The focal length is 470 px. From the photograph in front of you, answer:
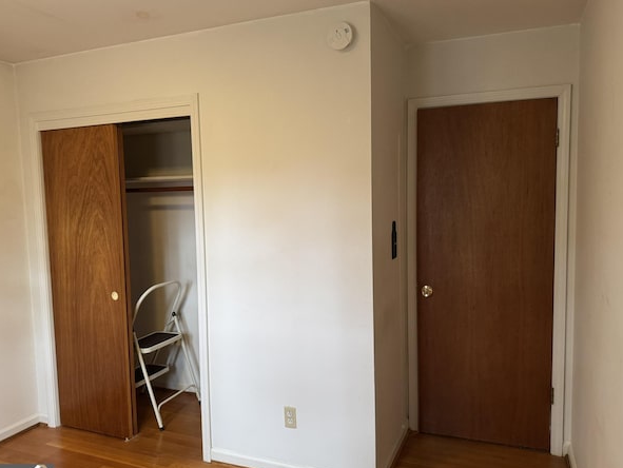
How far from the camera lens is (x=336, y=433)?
7.84 feet

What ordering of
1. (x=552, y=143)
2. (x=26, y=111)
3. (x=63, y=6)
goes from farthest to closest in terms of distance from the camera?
(x=26, y=111) > (x=552, y=143) > (x=63, y=6)

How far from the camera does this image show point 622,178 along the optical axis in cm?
150

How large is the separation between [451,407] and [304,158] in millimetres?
1779

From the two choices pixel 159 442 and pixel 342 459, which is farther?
pixel 159 442

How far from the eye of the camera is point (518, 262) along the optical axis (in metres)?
2.68

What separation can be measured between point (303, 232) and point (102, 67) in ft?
5.11

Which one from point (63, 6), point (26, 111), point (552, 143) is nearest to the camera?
point (63, 6)

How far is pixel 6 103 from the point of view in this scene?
118 inches

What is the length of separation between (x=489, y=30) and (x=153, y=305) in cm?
301

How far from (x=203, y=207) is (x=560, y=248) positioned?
196cm

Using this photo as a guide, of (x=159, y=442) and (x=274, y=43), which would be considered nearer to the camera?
(x=274, y=43)

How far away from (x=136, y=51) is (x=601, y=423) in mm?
2836

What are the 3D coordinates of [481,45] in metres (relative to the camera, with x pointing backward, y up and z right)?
(-2.64, 1.05, 0.95)

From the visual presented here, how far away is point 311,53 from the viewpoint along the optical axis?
7.44 feet

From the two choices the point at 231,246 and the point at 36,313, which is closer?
the point at 231,246

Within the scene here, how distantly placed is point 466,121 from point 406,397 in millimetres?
1712

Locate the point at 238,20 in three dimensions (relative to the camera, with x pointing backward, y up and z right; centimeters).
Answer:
(-236, 106, -36)

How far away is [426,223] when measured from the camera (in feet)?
9.28

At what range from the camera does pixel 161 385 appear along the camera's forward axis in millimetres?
3731

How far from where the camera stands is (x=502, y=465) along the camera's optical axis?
8.49 ft

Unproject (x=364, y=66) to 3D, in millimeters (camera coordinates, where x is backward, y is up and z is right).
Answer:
(-2171, 765, 242)

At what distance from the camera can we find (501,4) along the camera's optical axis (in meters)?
2.21
